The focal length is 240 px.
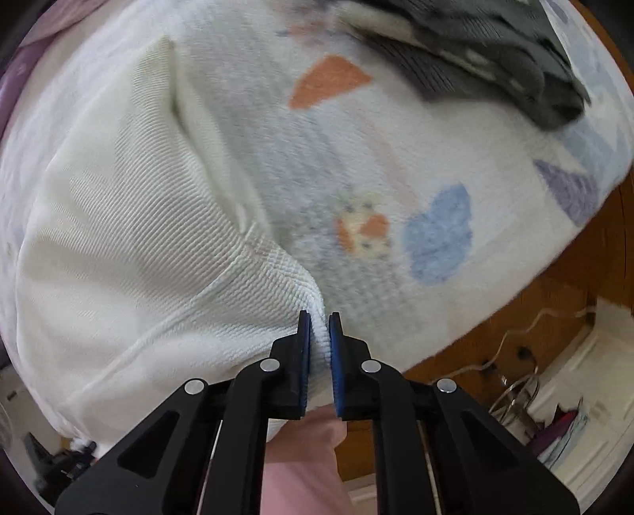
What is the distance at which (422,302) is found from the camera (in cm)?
17.5

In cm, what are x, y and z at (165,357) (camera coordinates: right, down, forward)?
(-9.1, 6.0, 11.7)

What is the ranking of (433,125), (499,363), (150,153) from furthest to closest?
(499,363) > (433,125) > (150,153)

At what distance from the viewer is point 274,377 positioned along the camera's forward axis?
0.071 m

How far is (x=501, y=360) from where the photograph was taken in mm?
798

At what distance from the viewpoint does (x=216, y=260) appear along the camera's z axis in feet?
0.375

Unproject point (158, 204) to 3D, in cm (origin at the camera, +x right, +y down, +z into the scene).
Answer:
(-8.1, -2.7, 10.5)

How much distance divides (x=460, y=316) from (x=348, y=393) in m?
0.162

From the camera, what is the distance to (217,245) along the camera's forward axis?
0.115 meters

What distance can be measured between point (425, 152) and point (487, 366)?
1069 millimetres

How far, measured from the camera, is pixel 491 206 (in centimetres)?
16.7

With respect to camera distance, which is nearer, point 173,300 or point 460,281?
point 173,300

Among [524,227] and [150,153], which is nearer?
[150,153]

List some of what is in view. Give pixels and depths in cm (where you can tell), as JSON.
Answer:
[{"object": "fleece blanket", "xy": [357, 166]}, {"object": "white ribbed garment", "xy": [131, 246], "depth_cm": 10.5}]

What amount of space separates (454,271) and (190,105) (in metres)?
0.236

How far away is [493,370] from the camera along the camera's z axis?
0.802 meters

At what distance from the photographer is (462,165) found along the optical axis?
161 mm

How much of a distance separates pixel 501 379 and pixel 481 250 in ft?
3.736
